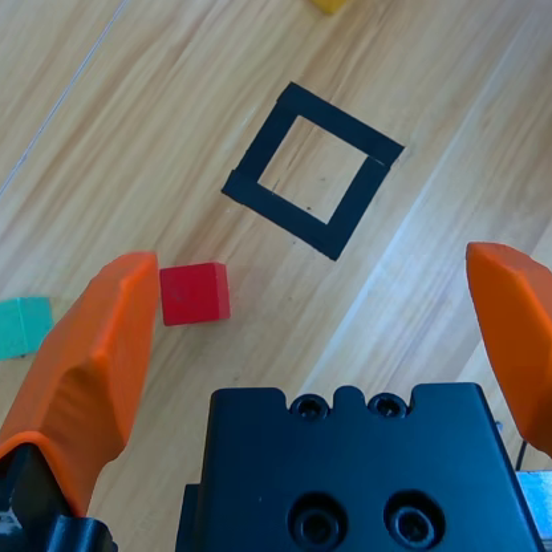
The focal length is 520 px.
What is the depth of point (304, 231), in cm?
39.6
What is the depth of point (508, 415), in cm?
36.6
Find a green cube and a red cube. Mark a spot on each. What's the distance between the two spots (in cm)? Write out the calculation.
Green cube: pixel (8, 327), depth ≈ 36.5 cm
Red cube: pixel (194, 295), depth ≈ 35.6 cm
Difference across the image ≈ 13.5 cm
Depth difference = 36.5 − 35.6 = 0.9 cm
Distance = √(difference across the image² + depth difference²) = √(13.5² + 0.9²) = 13.5 cm
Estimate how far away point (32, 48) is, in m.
0.430
